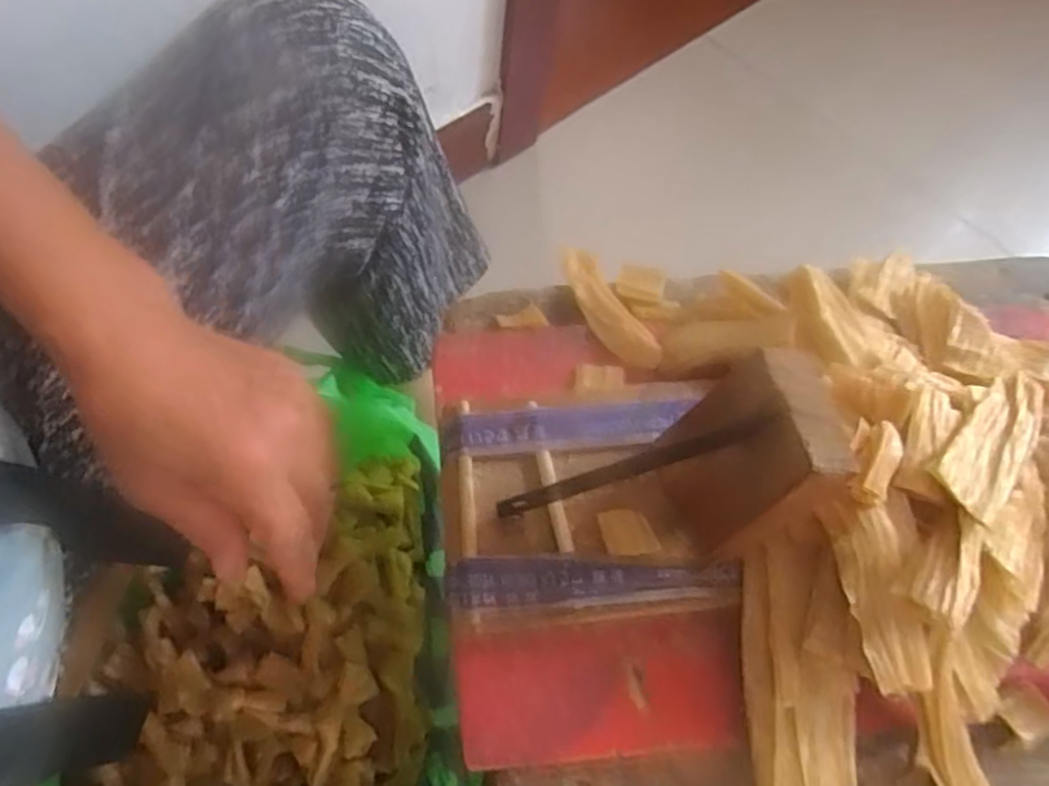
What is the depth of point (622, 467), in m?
0.245
